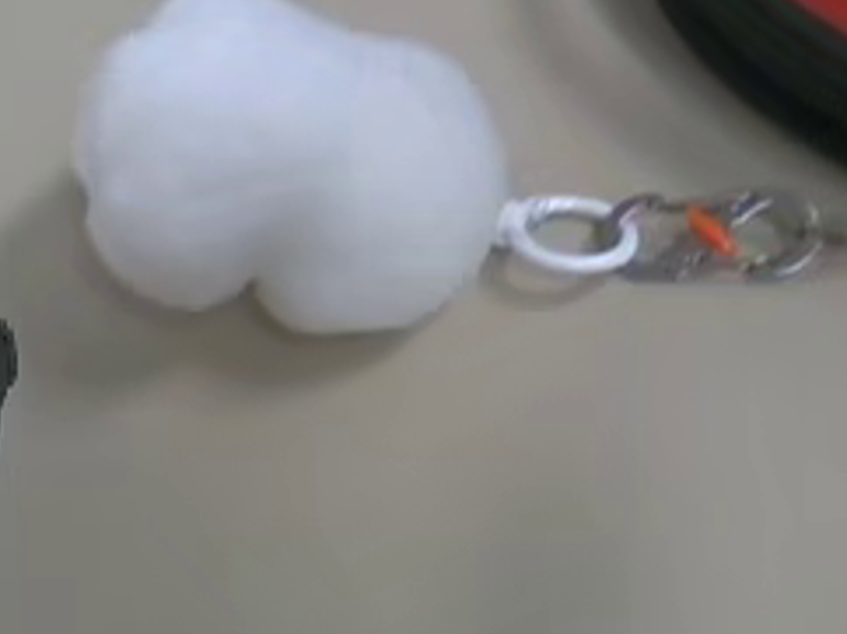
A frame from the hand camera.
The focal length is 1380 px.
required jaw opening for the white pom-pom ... 1.5 in
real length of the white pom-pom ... 2.3 in
